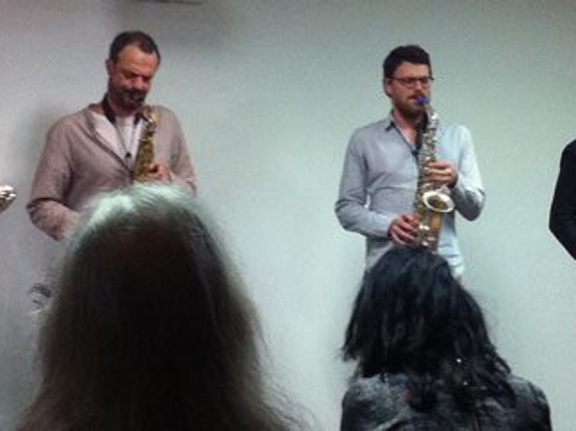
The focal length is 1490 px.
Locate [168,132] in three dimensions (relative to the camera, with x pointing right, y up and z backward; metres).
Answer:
(-0.37, 0.26, -4.62)

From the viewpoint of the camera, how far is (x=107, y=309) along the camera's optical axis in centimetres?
155

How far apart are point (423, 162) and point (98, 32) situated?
4.06 ft

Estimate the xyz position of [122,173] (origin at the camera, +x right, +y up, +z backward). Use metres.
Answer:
(-0.50, 0.13, -4.52)

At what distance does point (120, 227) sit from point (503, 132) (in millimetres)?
4407

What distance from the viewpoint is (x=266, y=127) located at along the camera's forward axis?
5.39 m

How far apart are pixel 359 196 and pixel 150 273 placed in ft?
10.8

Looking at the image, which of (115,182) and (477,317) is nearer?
(477,317)

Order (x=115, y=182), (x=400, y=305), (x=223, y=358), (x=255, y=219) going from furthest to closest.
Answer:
(x=255, y=219)
(x=115, y=182)
(x=400, y=305)
(x=223, y=358)

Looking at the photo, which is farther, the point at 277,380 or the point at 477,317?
the point at 477,317

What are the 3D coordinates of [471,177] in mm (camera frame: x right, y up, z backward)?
(594, 124, -4833)

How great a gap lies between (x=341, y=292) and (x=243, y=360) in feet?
13.1

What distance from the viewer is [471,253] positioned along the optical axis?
19.1ft

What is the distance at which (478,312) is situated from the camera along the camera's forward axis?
2.66m

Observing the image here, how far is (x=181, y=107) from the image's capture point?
522cm

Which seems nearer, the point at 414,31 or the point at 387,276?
the point at 387,276

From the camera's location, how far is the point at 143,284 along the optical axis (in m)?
1.55

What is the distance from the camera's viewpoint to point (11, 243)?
195 inches

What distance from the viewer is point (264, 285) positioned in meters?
5.47

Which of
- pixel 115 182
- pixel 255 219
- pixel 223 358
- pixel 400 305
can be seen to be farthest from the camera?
pixel 255 219

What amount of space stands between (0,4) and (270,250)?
1325 mm

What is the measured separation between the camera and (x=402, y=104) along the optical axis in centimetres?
482

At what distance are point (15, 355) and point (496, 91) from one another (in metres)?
2.14
